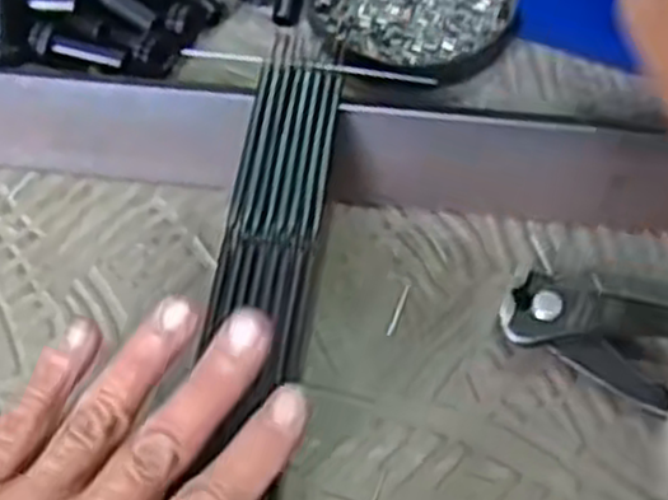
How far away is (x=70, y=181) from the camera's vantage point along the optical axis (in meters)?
0.38

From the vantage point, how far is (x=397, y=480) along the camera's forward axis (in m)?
0.32

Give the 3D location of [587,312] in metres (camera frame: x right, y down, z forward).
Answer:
(0.083, 0.020, 0.333)

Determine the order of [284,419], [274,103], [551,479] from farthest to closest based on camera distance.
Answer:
[274,103] > [551,479] > [284,419]

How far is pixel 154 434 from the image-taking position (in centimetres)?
28.4

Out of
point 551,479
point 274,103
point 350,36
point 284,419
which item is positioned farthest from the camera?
point 350,36

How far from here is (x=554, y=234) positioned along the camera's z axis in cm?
36.7

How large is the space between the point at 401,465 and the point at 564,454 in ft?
0.17

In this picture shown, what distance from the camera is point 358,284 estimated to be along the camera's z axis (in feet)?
1.16

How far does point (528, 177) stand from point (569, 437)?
0.10m

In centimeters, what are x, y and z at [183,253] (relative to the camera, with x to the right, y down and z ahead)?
(-5.4, 0.1, 36.1)

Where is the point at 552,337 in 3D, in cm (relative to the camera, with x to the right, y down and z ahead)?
(7.2, 2.9, 33.2)

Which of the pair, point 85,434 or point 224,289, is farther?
point 224,289

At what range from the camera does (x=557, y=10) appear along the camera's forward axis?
39.1cm

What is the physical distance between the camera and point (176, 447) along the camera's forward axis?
0.927ft

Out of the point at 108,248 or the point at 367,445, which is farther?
the point at 108,248

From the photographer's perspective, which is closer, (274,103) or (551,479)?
(551,479)

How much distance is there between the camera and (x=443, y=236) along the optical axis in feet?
1.20

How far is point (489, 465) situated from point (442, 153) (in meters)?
0.11

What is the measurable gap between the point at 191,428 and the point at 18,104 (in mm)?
157

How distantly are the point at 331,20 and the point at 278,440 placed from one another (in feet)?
0.64

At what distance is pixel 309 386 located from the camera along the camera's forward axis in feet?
1.10

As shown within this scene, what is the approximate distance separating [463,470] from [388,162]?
0.11 metres
